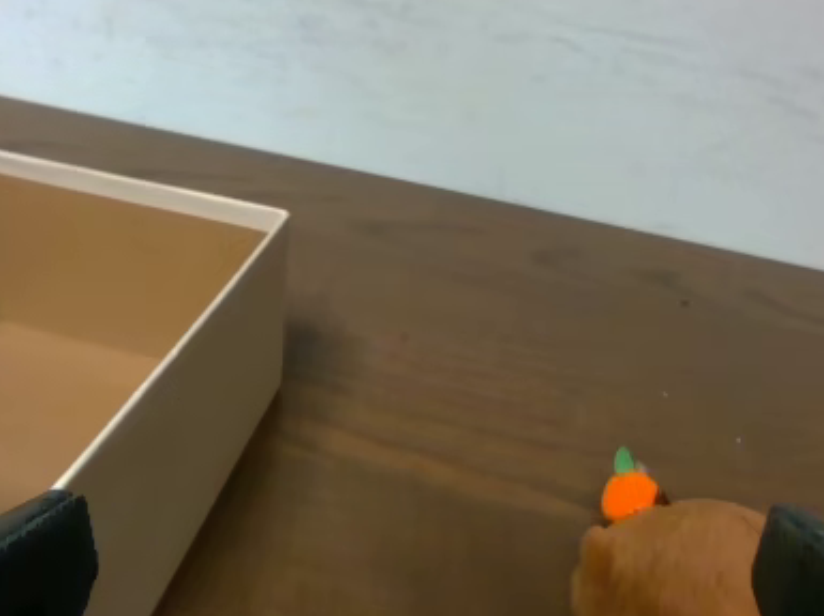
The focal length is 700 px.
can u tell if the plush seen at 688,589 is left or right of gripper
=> right
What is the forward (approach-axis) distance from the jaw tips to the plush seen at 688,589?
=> 80 mm
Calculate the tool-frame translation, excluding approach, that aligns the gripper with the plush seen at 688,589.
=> right 81 mm, then down 92 mm
